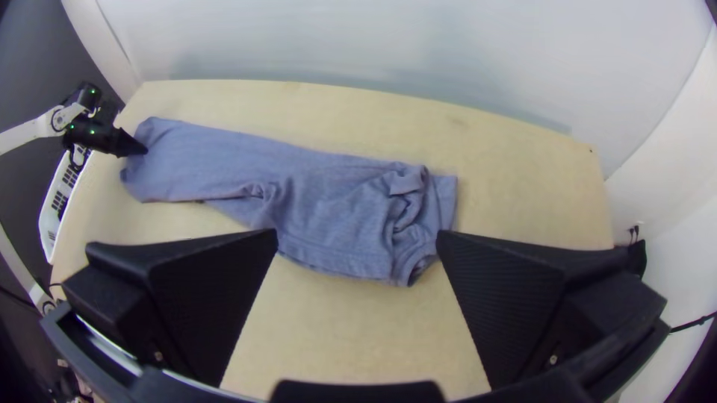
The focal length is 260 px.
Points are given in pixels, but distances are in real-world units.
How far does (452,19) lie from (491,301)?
18.36 inches

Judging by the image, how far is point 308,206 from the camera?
307 mm

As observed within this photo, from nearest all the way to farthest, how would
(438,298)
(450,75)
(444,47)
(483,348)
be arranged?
(483,348), (438,298), (444,47), (450,75)

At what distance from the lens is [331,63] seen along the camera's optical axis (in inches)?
21.72

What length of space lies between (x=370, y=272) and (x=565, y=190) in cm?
33.0

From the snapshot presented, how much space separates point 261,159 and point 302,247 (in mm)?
151

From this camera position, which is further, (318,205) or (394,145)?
(394,145)

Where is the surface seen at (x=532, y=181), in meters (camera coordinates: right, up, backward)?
(0.261, -0.016, -0.322)

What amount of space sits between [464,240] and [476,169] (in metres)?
0.289

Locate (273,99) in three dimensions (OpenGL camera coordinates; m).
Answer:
(-0.157, 0.131, -0.441)

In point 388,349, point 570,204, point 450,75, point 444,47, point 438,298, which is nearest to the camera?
point 388,349

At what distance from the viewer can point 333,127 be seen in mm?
394

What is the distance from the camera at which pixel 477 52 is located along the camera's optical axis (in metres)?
0.423

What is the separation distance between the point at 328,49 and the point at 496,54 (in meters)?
0.354

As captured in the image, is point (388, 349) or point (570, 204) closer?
point (388, 349)

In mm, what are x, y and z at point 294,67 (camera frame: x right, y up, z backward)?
(-160, 257, -586)

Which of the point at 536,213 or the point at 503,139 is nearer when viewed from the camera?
the point at 536,213

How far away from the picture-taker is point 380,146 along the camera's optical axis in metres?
0.372

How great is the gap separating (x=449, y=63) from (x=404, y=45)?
9.8 centimetres

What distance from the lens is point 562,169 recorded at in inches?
12.90

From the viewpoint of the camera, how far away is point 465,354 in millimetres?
218

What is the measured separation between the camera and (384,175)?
1.064 feet

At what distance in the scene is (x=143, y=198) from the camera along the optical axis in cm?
34.2
